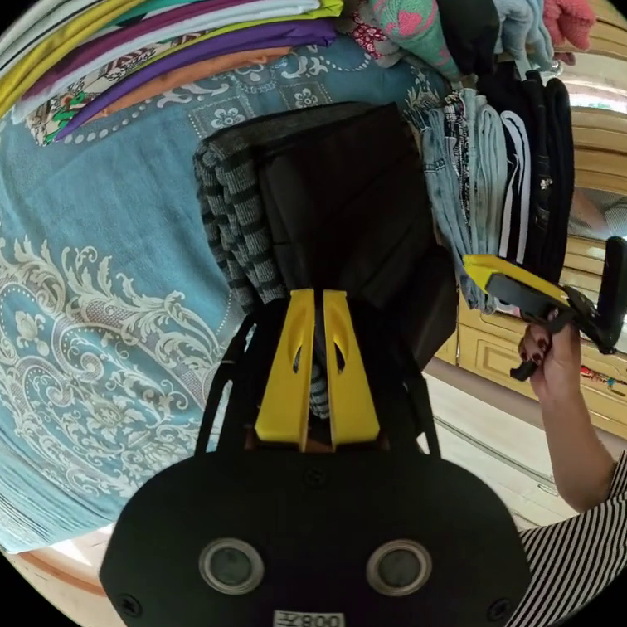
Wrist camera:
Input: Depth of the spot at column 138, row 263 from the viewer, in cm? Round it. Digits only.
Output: 29
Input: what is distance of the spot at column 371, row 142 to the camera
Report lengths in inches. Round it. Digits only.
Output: 11
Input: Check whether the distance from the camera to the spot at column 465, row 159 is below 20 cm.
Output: no
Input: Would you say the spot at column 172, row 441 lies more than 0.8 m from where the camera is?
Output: no
